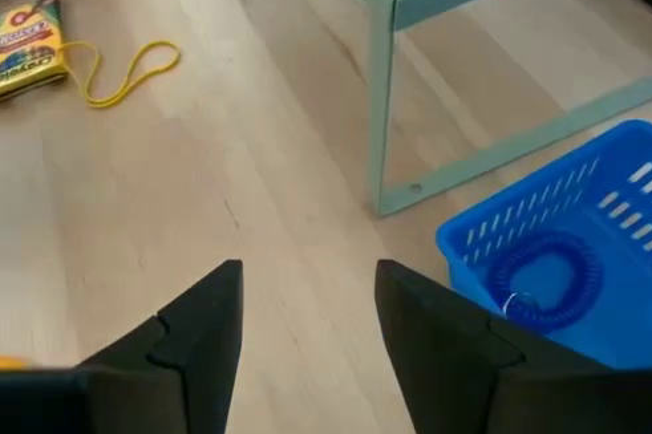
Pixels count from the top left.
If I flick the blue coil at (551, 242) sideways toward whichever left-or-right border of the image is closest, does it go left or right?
Right.

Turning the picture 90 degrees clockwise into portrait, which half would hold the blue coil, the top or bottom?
Bottom.

